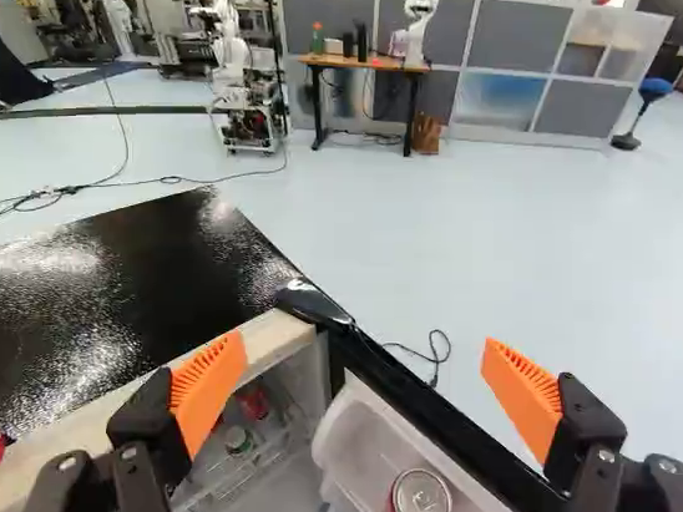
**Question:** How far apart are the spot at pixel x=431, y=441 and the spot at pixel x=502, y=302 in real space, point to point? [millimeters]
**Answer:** 1362 millimeters

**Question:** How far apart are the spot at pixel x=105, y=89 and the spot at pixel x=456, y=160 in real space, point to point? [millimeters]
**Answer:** 5018 millimeters

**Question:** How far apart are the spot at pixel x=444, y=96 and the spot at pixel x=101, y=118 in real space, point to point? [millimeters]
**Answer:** 3737 millimeters

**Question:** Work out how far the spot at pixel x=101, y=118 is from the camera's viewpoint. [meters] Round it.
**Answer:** It's 3.61 meters away.

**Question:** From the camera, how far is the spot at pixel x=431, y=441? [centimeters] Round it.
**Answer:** Estimated at 24 centimeters.

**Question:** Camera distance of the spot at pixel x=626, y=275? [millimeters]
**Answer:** It's about 1515 millimeters away.

